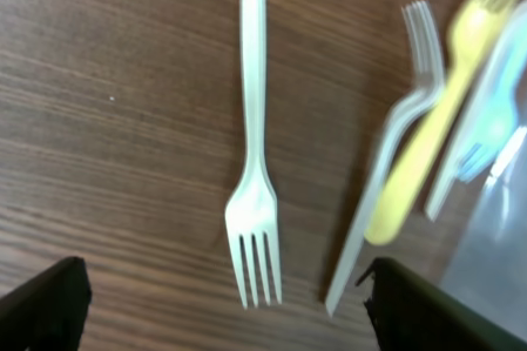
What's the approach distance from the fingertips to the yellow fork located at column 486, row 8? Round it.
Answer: 14 cm.
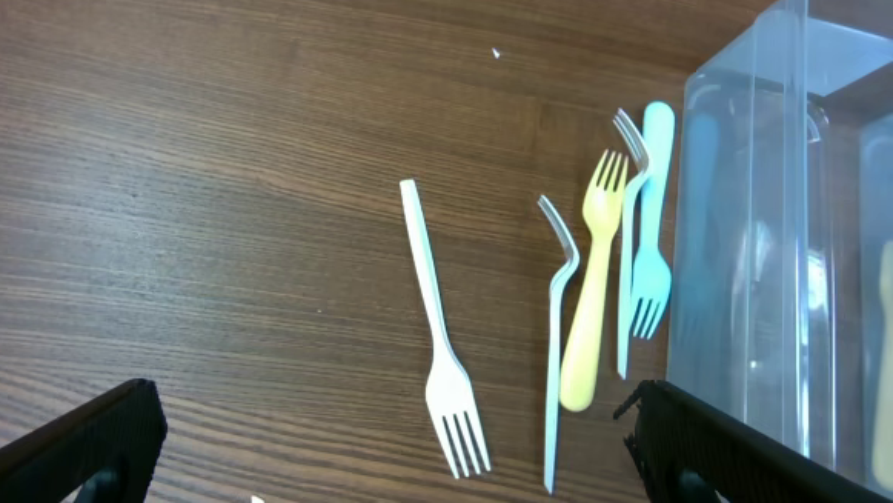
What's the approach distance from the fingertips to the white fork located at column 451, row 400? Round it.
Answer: 14 cm.
